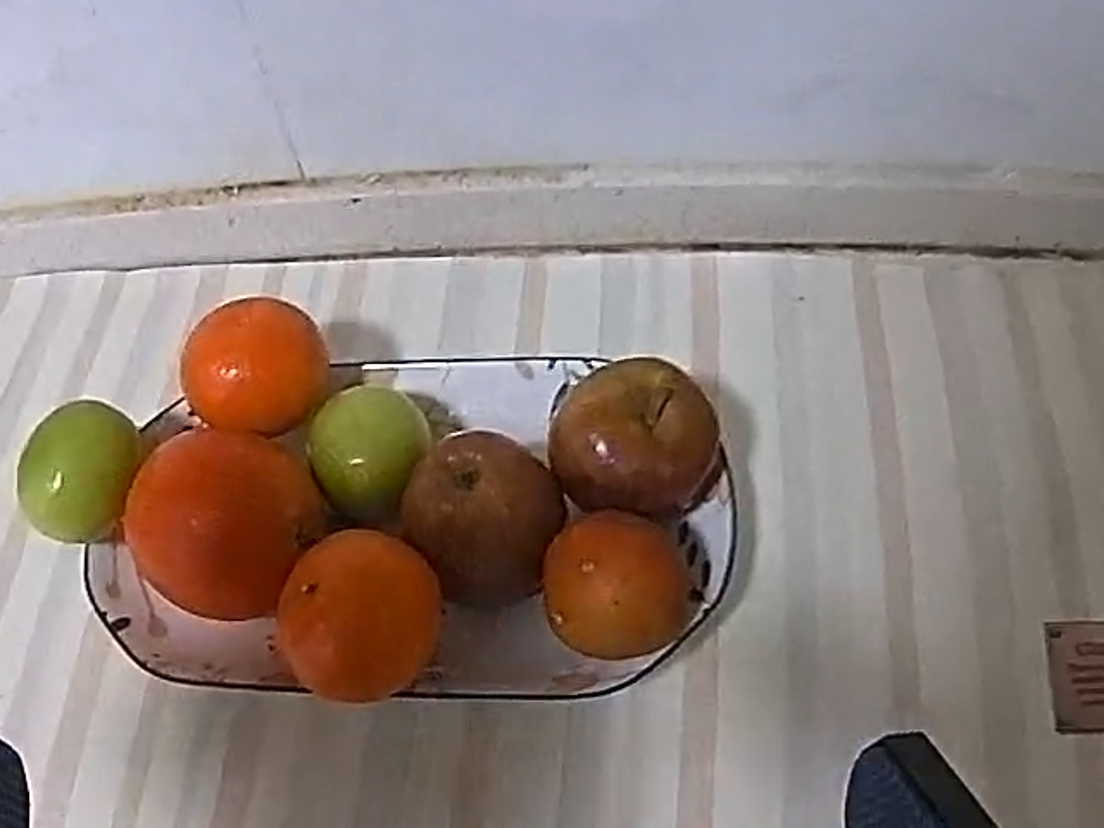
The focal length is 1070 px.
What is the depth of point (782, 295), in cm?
50.1
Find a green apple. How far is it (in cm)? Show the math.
Location: (368, 437)
Edges: (333, 503), (393, 390)
Span in the image = sqrt((393 - 333)^2 + (503 - 390)^2) = 128 px
Physical span ≈ 5.1 cm
Distance = focal length * physical span / span in the image = 1070 * 5.1 / 128 = 42.6 cm
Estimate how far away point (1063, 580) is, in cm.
39.1
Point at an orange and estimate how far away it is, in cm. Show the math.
Location: (357, 625)
Edges: (339, 700), (381, 534)
Span in the image = sqrt((381 - 339)^2 + (700 - 534)^2) = 171 px
Physical span ≈ 6.1 cm
Distance = focal length * physical span / span in the image = 1070 * 6.1 / 171 = 38.2 cm
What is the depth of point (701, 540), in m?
0.41
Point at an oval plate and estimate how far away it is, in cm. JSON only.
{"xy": [492, 656], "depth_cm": 40.5}
